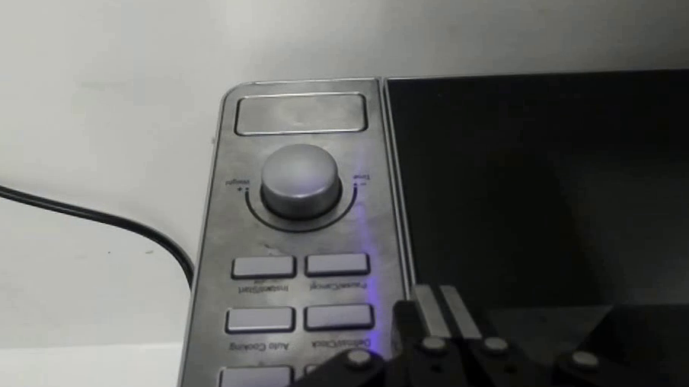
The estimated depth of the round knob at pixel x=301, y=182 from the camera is 20 centimetres.
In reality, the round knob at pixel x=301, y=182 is 3 centimetres wide.
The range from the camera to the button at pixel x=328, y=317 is 18 centimetres.
